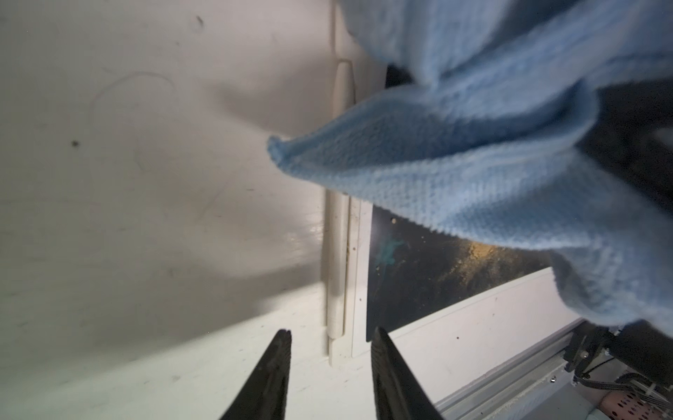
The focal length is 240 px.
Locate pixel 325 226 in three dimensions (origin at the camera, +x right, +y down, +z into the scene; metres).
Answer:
(-0.003, 0.008, 0.106)

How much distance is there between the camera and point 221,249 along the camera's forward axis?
9.1 centimetres

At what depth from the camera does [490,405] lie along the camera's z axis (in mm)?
257

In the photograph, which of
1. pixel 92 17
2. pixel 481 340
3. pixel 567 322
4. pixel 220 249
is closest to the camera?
pixel 92 17

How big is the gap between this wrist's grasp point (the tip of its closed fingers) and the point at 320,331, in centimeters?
3.2

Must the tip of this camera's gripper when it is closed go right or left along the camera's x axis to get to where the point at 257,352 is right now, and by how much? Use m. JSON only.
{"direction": "left", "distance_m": 0.036}

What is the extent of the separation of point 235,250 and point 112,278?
0.04 m

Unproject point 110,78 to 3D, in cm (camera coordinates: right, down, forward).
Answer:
(-6.0, -3.3, 6.4)

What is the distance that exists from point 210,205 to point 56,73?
48 mm

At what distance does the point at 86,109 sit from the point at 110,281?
5.1 centimetres

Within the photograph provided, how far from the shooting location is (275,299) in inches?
4.23

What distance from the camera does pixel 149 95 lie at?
0.223 ft

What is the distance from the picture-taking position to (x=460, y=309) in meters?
0.17

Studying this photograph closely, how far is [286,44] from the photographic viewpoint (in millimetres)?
77

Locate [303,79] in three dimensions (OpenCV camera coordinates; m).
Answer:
(-0.010, -0.042, 0.082)

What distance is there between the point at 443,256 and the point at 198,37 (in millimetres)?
151

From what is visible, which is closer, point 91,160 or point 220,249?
point 91,160

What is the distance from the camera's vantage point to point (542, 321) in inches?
9.81

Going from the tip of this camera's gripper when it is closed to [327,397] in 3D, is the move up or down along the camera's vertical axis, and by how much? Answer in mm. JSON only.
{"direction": "down", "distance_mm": 59}

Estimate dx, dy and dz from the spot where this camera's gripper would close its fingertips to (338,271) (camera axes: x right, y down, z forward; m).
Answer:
(0.003, -0.021, 0.021)

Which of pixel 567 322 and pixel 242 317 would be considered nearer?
pixel 242 317

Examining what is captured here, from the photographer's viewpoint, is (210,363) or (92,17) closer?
(92,17)

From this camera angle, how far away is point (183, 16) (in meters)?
0.07

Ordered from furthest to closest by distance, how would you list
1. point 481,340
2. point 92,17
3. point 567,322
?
1. point 567,322
2. point 481,340
3. point 92,17

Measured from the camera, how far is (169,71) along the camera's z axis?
0.07 meters

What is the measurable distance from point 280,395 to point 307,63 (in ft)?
0.35

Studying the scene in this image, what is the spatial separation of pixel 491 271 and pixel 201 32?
209 millimetres
